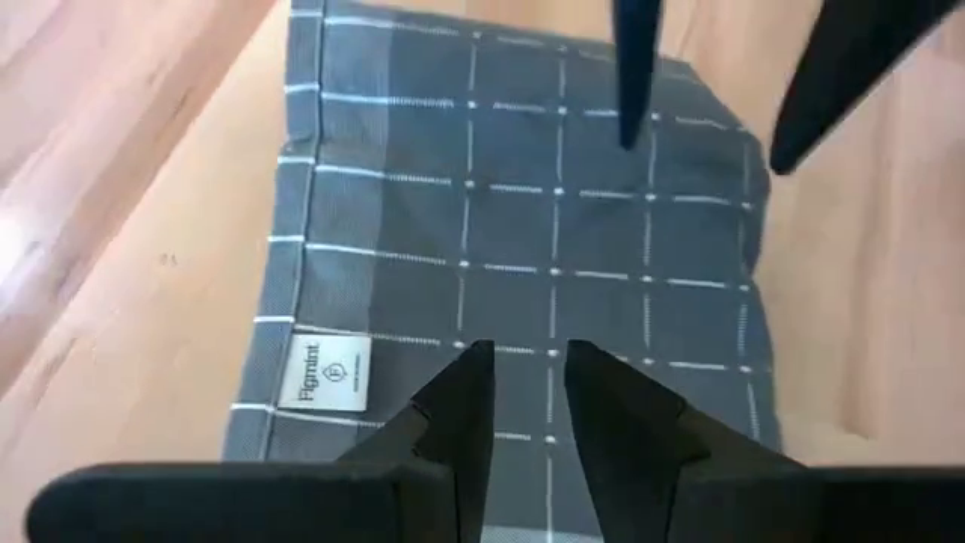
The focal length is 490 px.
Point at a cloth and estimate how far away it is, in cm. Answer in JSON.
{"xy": [477, 225], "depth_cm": 21.0}
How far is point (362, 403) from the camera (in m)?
0.18
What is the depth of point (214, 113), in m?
0.22
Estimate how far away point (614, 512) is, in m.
0.08
